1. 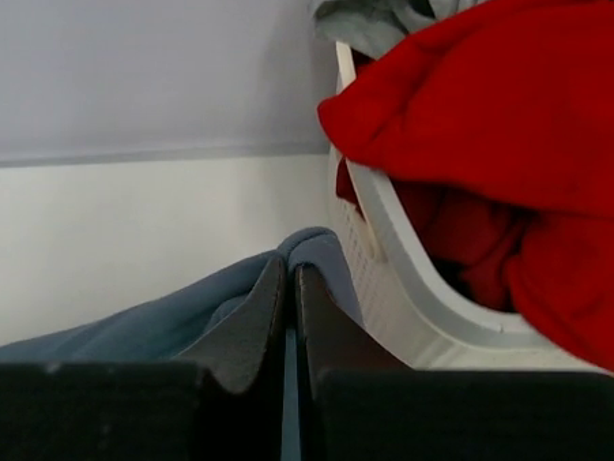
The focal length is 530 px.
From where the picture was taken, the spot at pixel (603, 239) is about 0.226 m away.
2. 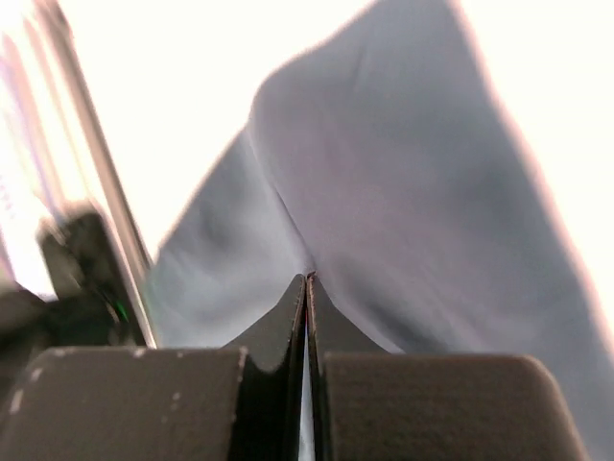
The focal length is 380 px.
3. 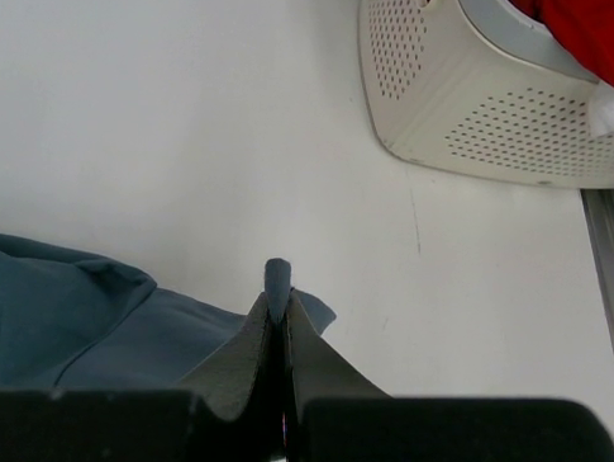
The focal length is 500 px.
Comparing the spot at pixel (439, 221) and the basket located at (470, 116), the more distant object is the spot at pixel (439, 221).
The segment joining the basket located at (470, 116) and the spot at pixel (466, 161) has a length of 0.076 m.
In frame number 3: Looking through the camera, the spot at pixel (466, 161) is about 0.498 m away.
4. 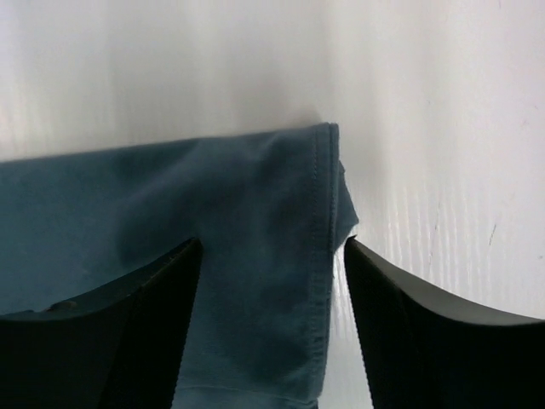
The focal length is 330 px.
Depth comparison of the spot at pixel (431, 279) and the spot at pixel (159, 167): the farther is the spot at pixel (431, 279).
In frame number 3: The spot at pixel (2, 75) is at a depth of 0.413 m.
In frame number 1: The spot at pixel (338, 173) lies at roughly 0.353 m from the camera.
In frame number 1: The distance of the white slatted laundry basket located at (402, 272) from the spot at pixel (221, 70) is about 0.275 m.
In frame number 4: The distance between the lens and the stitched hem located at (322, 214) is 0.144 m.
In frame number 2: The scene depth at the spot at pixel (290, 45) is 0.282 m.
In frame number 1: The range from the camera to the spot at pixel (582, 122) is 0.232 m.
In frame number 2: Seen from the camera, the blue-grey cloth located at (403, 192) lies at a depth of 0.257 m.
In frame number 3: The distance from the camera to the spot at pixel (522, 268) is 0.506 m.
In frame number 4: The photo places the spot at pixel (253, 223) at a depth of 0.145 m.
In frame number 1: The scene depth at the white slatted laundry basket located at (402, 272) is 0.275 m.
